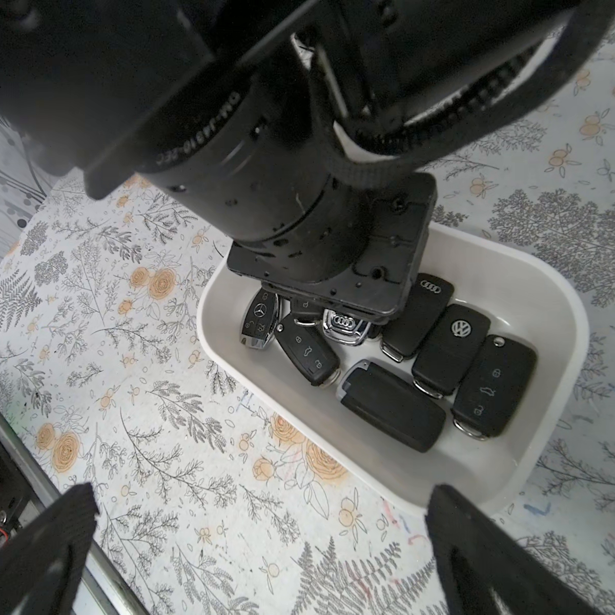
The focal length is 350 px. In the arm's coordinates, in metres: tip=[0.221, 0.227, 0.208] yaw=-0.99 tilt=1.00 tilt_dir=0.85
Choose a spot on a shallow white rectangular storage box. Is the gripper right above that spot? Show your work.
Shallow white rectangular storage box: pixel (503, 280)
Spot straight below the gripper: (361, 503)
Error right in the picture ≈ 0.117 m
Error up in the picture ≈ 0.127 m
Picture right, in the arm's axes = (cos(yaw), sin(yaw)) = (cos(-0.99), sin(-0.99)) = (0.549, -0.836)
Picture up, in the arm's axes = (-sin(yaw), cos(yaw)) = (0.836, 0.549)
Move = error right × picture right + error up × picture up = 0.117 × (0.549, -0.836) + 0.127 × (0.836, 0.549) = (0.170, -0.028) m
Goal = tip + move = (0.221, 0.227) + (0.170, -0.028) = (0.391, 0.199) m
Length of the move = √(0.170² + (-0.028)²) = 0.172 m
Lined up (within 0.02 m)? 0.172 ≥ 0.02, so no
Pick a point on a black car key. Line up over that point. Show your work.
Black car key: pixel (496, 381)
Spot straight below the gripper: (361, 503)
Error right in the picture ≈ 0.102 m
Error up in the picture ≈ 0.070 m
Picture right, in the arm's axes = (cos(yaw), sin(yaw)) = (cos(-0.99), sin(-0.99)) = (0.549, -0.836)
Picture up, in the arm's axes = (-sin(yaw), cos(yaw)) = (0.836, 0.549)
Move = error right × picture right + error up × picture up = 0.102 × (0.549, -0.836) + 0.070 × (0.836, 0.549) = (0.115, -0.047) m
Goal = tip + move = (0.221, 0.227) + (0.115, -0.047) = (0.336, 0.180) m
Length of the move = √(0.115² + (-0.047)²) = 0.124 m
Lined up before the move (within 0.02 m)? 0.124 ≥ 0.02, so no
